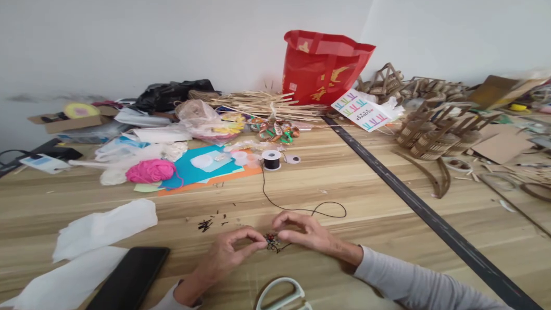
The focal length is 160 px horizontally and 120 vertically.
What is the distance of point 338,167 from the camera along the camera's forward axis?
530mm

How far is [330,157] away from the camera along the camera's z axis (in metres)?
0.58

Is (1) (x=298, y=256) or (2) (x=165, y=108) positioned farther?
(2) (x=165, y=108)

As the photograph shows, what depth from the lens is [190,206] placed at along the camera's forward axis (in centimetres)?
41.5

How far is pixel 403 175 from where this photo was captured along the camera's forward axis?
1.613ft

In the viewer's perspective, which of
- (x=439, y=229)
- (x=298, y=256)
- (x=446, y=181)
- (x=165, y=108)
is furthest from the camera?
(x=165, y=108)

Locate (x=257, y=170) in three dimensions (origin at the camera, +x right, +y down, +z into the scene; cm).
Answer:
(-5.6, 6.9, 52.1)

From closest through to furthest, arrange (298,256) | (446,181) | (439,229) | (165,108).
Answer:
(298,256) → (439,229) → (446,181) → (165,108)

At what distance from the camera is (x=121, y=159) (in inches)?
19.92

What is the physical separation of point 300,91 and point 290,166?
1.688 ft

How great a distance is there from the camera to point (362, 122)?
760mm

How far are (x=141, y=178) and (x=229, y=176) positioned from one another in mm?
232

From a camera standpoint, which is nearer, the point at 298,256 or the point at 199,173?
the point at 298,256

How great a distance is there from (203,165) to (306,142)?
15.65 inches

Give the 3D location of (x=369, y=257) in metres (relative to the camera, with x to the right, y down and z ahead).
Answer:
(0.159, 0.230, 0.250)

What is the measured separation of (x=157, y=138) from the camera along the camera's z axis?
624 millimetres

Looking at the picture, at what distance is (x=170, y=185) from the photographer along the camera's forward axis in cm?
48.5

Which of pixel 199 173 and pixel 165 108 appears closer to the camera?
pixel 199 173

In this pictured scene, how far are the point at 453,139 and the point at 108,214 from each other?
99.6 cm

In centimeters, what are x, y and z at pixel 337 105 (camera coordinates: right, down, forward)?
(31.5, -32.8, 82.5)

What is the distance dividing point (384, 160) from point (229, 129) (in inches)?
24.14

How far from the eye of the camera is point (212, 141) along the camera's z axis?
0.64 m

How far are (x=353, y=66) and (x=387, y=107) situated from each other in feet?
1.11
